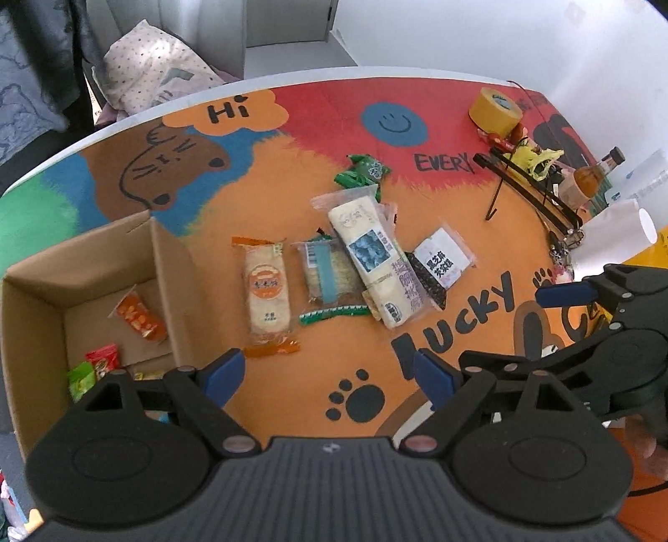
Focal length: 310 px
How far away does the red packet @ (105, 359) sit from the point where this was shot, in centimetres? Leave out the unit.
20.9
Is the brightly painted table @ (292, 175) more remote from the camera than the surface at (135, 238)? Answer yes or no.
Yes.
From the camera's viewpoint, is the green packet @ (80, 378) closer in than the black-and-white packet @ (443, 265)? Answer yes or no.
Yes.
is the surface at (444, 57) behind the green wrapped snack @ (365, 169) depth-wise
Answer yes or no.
Yes.
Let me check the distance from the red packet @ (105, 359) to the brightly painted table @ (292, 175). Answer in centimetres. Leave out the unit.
26.2
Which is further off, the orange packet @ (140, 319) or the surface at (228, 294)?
surface at (228, 294)
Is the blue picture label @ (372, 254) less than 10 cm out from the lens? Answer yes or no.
No.
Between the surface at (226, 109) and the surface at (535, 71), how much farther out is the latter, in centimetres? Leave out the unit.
21.5
